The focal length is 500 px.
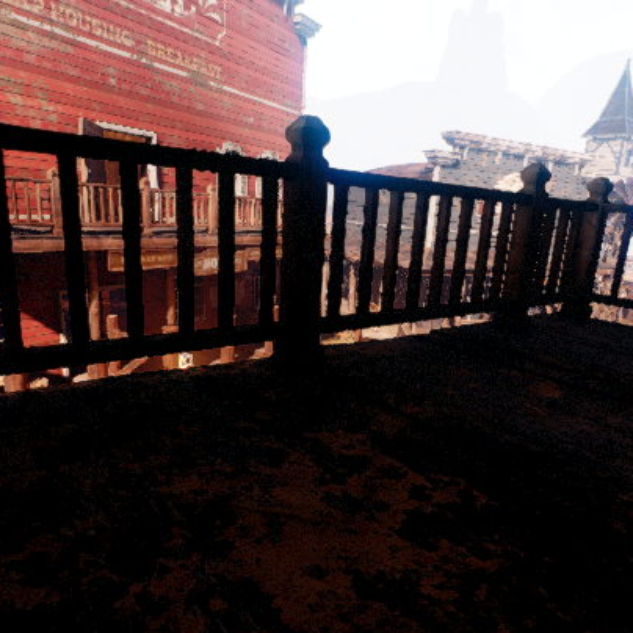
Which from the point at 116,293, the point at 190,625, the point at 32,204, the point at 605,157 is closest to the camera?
the point at 190,625

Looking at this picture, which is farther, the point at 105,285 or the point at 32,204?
the point at 105,285

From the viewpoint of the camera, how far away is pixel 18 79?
11263 mm

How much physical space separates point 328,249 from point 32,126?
47.3 ft

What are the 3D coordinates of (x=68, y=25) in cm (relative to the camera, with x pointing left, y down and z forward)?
(555, -647, 1201)

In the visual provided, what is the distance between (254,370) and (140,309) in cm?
66

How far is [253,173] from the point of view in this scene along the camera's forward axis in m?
2.08

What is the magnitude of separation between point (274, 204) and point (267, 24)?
17817 millimetres

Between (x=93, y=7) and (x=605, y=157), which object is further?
(x=605, y=157)

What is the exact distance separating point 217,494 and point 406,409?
0.91 meters

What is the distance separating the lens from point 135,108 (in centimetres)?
1370

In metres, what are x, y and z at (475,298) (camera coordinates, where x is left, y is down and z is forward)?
(-1.05, -0.11, 3.26)

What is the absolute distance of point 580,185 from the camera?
81.4 feet

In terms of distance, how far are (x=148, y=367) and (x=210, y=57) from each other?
936cm

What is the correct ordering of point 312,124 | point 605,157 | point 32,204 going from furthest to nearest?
point 605,157
point 32,204
point 312,124

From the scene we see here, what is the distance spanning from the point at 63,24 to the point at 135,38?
194 cm

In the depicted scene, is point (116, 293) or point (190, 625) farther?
point (116, 293)

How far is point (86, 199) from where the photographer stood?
1168 centimetres

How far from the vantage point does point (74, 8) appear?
39.7 ft

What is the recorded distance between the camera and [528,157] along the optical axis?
2284 cm

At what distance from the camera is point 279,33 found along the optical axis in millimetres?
18042

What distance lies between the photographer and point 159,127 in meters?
14.4

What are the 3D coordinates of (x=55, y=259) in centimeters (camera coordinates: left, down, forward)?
(625, -131, 1245)
